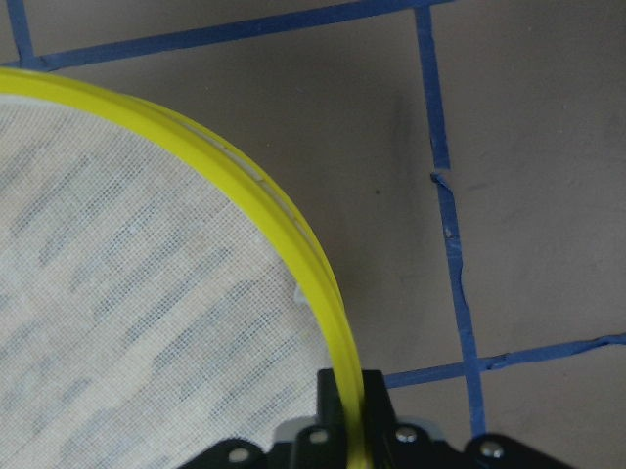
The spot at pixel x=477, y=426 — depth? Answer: ~0.308 m
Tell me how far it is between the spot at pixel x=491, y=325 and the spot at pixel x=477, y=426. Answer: ~0.072 m
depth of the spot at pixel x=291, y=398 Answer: ~0.172 m
